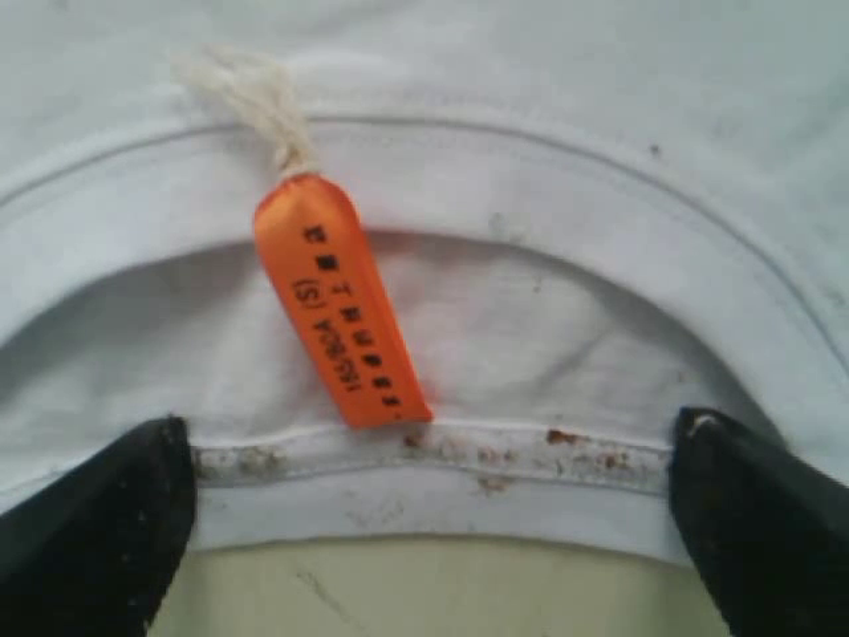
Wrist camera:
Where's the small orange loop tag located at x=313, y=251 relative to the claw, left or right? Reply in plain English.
To line up with the small orange loop tag located at x=313, y=251, the gripper must shift left.
